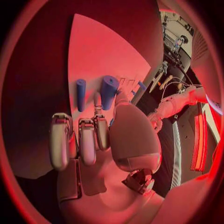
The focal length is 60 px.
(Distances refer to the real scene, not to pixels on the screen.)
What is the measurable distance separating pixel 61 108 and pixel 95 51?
9.6 cm

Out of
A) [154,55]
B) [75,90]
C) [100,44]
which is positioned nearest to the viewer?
[100,44]

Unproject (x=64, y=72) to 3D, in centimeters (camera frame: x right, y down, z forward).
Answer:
(-6.3, -4.4, 6.5)

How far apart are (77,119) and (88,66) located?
106 millimetres

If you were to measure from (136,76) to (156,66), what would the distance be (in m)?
0.315

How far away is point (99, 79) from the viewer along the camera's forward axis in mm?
119

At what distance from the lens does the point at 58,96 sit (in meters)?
0.080

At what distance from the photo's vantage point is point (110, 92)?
0.390 feet

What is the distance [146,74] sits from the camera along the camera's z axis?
301mm

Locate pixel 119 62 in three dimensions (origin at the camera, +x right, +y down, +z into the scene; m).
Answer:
(0.019, -0.086, 0.121)

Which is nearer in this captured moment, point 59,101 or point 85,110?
point 59,101

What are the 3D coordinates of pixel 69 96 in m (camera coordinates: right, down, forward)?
(-0.070, -0.021, 0.093)

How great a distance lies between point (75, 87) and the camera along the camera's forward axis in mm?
92

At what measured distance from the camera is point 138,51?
0.439 feet

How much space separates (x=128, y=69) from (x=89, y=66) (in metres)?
0.124

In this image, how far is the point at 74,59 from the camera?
0.207 ft

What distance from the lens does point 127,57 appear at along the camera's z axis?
0.409 feet

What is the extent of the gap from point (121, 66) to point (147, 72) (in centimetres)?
26.6

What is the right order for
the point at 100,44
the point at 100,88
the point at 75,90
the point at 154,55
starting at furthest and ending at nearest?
the point at 154,55
the point at 100,88
the point at 75,90
the point at 100,44

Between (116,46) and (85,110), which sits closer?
(116,46)

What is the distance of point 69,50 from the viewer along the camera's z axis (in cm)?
5.2

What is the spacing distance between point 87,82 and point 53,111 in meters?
0.076
